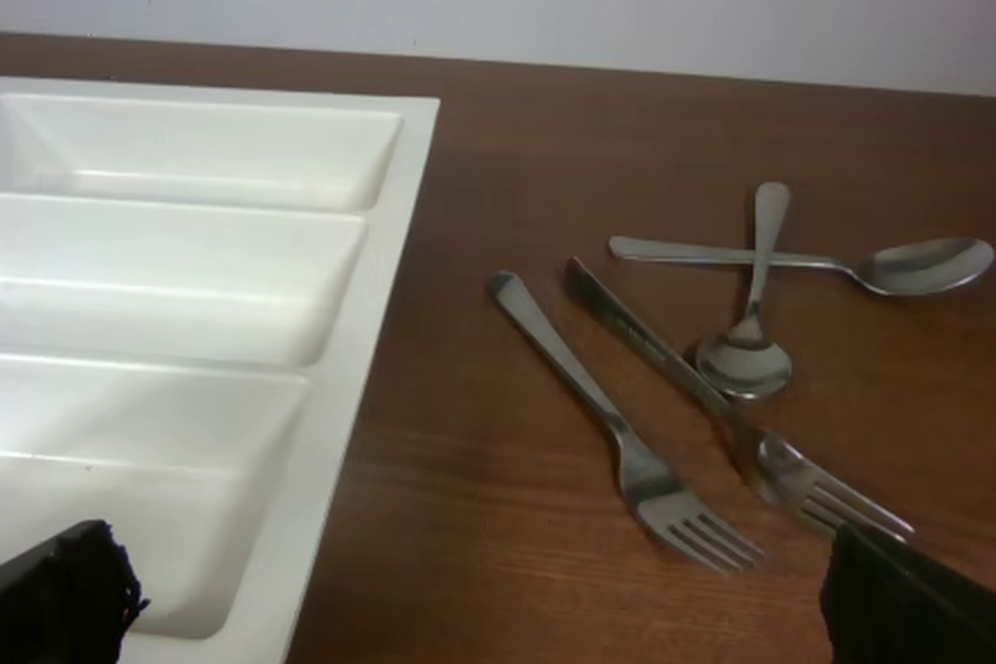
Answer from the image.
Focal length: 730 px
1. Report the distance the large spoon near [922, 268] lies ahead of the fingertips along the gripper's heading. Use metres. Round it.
0.27
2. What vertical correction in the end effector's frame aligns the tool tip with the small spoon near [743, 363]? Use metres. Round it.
0.09 down
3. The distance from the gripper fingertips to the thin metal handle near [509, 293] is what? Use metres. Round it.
0.28
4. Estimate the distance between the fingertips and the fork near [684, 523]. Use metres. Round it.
0.20
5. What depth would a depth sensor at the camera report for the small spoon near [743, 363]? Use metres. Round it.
0.32
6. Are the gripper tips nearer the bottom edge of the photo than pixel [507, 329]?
yes
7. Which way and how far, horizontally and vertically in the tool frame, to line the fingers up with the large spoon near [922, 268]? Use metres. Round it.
0.23 to the right; 0.07 down
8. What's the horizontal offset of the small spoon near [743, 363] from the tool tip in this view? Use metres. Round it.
0.12 to the right
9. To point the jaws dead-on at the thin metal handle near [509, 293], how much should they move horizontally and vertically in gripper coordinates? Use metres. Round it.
0.02 to the right; 0.08 down
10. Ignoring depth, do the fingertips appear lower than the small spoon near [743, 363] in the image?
yes
